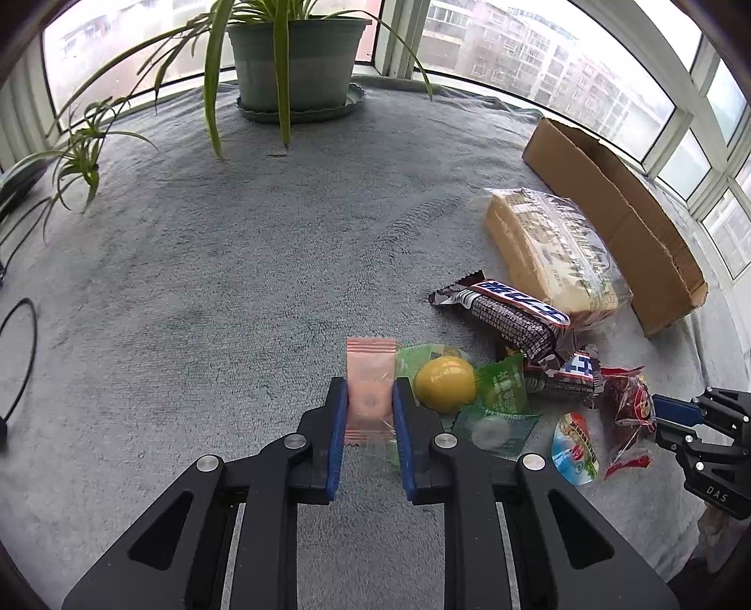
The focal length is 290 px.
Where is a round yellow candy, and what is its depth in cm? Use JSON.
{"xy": [445, 383], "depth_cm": 11.6}
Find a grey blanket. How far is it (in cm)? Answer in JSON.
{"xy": [196, 262], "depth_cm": 14.8}
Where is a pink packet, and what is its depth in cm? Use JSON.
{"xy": [370, 375], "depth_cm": 12.2}
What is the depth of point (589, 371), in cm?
12.7
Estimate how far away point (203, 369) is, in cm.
12.0
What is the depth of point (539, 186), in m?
0.251
